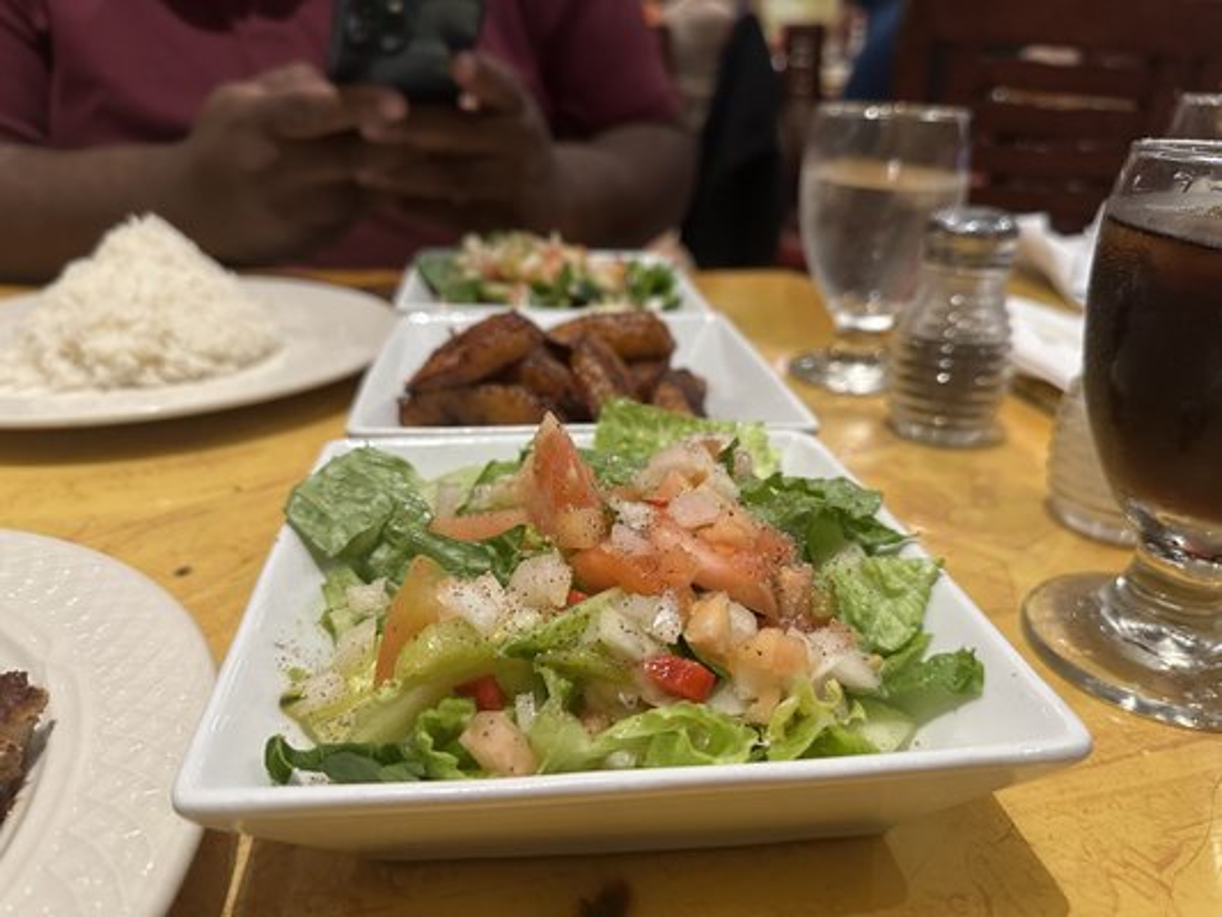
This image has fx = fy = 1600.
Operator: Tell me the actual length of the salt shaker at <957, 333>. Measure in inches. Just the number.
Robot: 4.0
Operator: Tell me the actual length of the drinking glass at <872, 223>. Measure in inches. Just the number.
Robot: 5.5
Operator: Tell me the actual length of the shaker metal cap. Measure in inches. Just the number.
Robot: 1.5
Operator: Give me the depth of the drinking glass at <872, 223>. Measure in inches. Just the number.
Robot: 29.9
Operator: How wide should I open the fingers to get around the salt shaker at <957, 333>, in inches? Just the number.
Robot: 1.9
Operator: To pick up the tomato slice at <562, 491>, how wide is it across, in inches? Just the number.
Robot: 0.9
